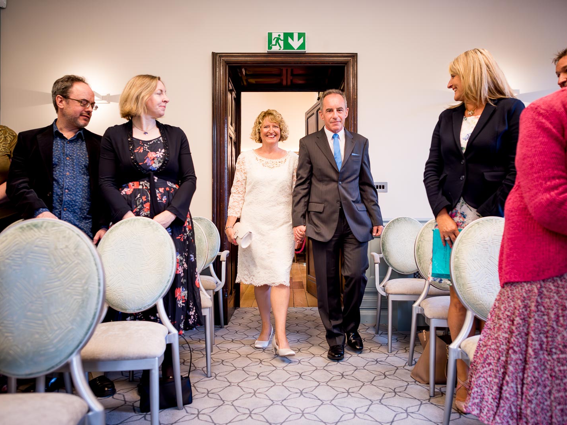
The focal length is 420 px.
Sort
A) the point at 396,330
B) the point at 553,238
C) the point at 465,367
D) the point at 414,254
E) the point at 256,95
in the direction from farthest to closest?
the point at 256,95 → the point at 396,330 → the point at 414,254 → the point at 465,367 → the point at 553,238

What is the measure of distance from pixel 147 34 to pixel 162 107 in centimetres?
211

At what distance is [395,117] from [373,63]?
553 millimetres

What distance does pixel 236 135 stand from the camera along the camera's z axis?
494 cm

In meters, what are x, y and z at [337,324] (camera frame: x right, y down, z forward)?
(0.37, 0.78, 2.91)

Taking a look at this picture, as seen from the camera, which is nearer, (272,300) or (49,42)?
(272,300)

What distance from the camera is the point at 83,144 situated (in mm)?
2397

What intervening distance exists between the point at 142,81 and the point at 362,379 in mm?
2074

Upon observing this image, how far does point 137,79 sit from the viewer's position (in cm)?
226

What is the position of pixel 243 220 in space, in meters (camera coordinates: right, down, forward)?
(-0.29, 0.06, 3.05)

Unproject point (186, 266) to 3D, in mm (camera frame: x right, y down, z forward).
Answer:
(-498, 280, 2185)

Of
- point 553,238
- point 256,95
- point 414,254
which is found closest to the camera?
point 553,238

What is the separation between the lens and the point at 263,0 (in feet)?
12.9

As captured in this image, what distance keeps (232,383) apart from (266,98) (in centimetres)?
776

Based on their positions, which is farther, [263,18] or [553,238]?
[263,18]

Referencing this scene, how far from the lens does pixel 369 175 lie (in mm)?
2972

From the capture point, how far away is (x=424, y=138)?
13.0ft

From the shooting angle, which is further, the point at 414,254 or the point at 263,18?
the point at 263,18

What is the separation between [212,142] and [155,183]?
6.11ft

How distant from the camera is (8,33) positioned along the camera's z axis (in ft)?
12.9

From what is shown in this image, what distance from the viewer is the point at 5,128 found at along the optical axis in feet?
8.33

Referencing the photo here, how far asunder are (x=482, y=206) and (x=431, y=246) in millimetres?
781

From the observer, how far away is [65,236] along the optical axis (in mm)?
1151
